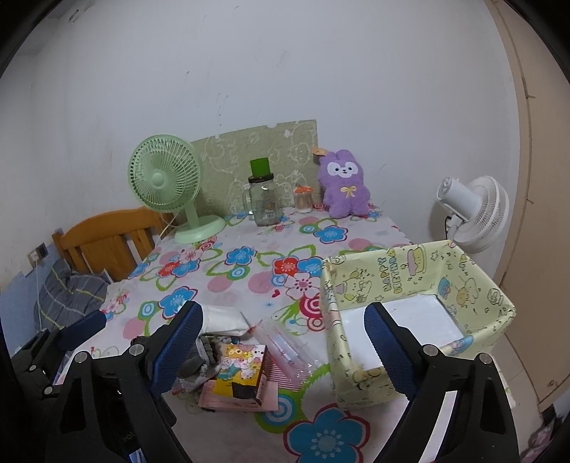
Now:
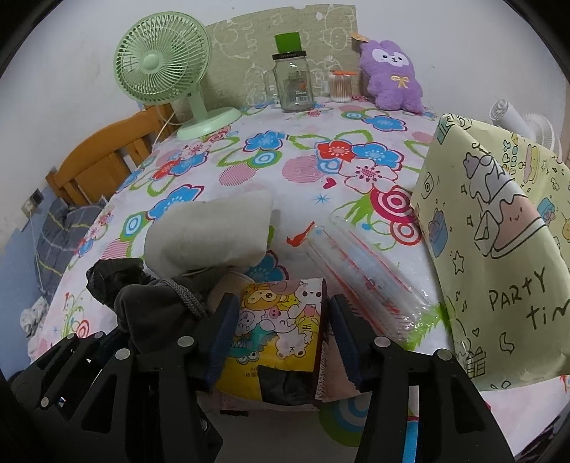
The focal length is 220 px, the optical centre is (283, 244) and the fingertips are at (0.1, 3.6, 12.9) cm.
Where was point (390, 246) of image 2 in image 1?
[304, 333]
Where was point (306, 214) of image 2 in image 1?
[258, 314]
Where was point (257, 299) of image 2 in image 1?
[233, 353]
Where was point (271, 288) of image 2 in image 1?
[240, 347]
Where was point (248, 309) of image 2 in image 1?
[228, 357]
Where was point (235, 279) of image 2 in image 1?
[222, 344]
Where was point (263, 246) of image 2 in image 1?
[233, 334]
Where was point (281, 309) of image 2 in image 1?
[244, 358]
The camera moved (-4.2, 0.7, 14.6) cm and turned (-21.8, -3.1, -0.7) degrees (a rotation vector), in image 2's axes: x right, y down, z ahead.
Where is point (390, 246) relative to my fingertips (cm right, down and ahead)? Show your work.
Same point in image 1: (304, 333)
Lens distortion: too large to triangulate
Estimated depth ≈ 16.0 cm
Right of the camera ≈ 8.6 cm
Down from the camera ≈ 0.2 cm
From the fingertips = (right, down, depth) - fingertips = (8.6, 0.2, 16.0) - (0.1, 3.6, 12.9) = (8.5, -3.4, 3.1) cm
Between the fingers? no
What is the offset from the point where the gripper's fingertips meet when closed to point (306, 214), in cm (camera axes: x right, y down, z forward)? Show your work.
Same point in image 1: (258, 314)
Lens distortion: too large to triangulate
Estimated depth ≈ 19.8 cm
Right of the camera = (x - centre x) · depth / focal length = (306 - 283) · 19.8 / 220 = 2.1 cm
Down from the camera = (y - centre y) · depth / focal length = (214 - 244) · 19.8 / 220 = -2.7 cm
From the fingertips = (right, down, depth) - fingertips = (2.1, -2.7, 19.8) - (0.1, 3.6, 12.9) = (2.0, -6.3, 6.9) cm
Between the fingers? no
